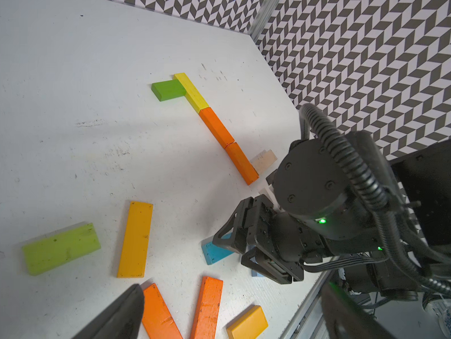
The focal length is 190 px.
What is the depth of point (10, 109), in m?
0.243
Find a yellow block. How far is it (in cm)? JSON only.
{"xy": [135, 239], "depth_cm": 24.3}
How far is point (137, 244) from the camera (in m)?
0.242
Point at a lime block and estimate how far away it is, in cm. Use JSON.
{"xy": [61, 248], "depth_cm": 20.4}
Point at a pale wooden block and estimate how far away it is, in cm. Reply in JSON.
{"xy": [264, 160], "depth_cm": 45.1}
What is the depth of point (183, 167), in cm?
33.8
